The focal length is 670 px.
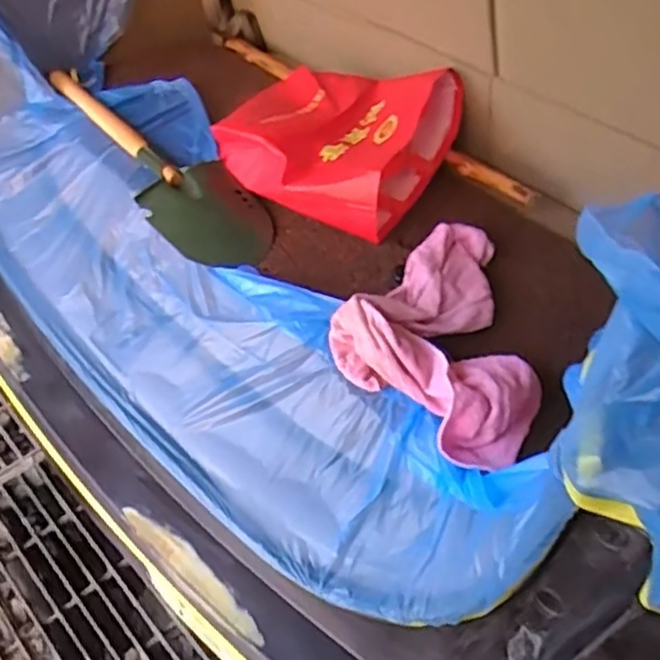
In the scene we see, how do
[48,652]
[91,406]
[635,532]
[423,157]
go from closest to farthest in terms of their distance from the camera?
[635,532] → [91,406] → [423,157] → [48,652]

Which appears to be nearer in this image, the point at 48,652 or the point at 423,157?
the point at 423,157

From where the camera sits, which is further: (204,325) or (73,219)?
(73,219)

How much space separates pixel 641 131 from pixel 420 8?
2.068ft

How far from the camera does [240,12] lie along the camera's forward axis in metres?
1.457

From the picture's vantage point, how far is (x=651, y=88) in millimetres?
916

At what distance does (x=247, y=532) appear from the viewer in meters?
0.857

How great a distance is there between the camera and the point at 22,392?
1126 mm

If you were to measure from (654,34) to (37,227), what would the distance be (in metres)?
1.031

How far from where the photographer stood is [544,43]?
3.141 feet

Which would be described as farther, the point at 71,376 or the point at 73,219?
the point at 73,219

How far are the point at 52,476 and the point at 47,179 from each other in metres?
0.723

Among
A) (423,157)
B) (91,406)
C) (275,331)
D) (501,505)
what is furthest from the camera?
(423,157)

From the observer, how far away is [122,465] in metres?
0.980

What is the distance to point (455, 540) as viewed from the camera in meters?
0.689

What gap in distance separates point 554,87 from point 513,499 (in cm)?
66.4

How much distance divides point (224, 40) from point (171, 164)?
50.7 centimetres

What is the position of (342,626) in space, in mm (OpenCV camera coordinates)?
(14, 346, 784)

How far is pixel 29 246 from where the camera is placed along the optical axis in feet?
3.941

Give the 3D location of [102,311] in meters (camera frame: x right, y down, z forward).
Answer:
(-0.359, -0.030, 1.062)

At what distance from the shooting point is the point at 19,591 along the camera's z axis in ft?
4.673

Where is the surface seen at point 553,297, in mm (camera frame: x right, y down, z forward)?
(337, -49, 1014)

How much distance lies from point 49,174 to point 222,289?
489mm
